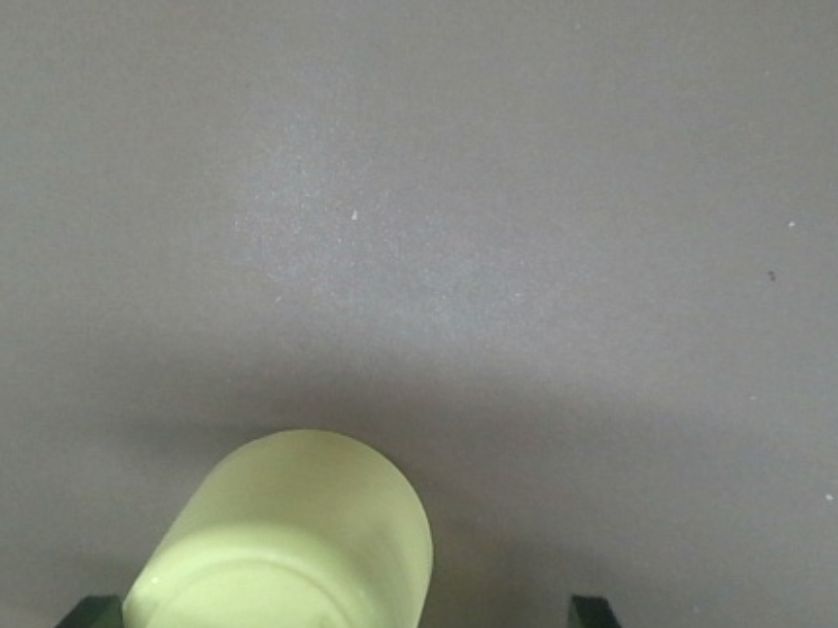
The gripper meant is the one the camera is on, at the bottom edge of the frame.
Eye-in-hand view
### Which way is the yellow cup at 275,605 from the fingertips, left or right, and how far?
left by 1.4cm

